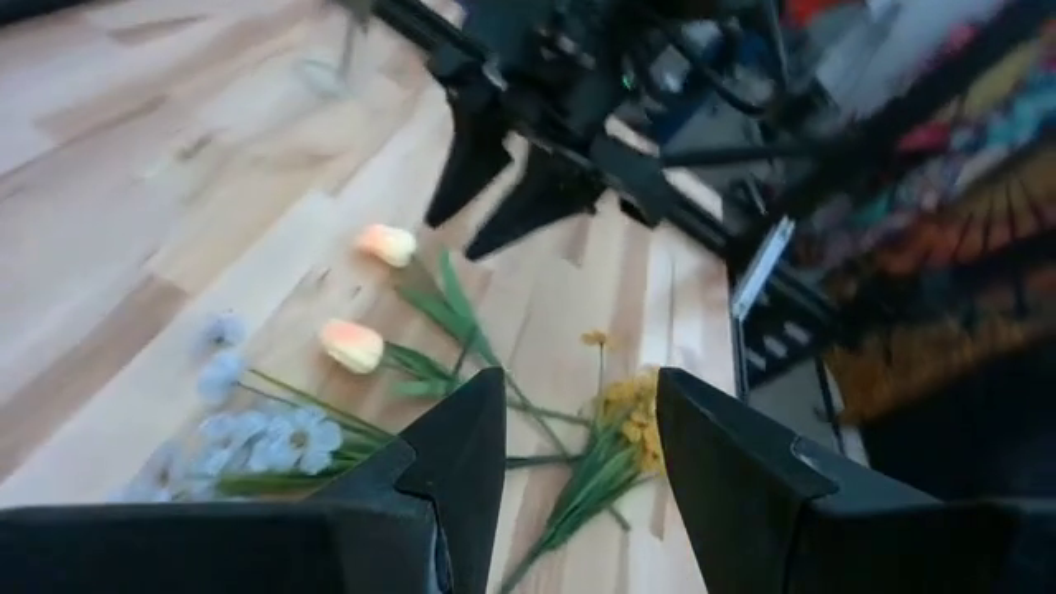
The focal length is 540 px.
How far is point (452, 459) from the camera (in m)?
0.068
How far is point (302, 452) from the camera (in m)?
0.301
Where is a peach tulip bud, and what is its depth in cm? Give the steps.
Position in the image: (353, 344)
Endpoints: (320, 339), (381, 354)
Span in the image = √((381 - 320)² + (354 - 339)²) = 63 px
Physical span ≈ 4.1 cm
Distance from the camera = focal length × physical span / span in the image = 540 × 4.1 / 63 = 35.1 cm
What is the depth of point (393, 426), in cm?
37.6
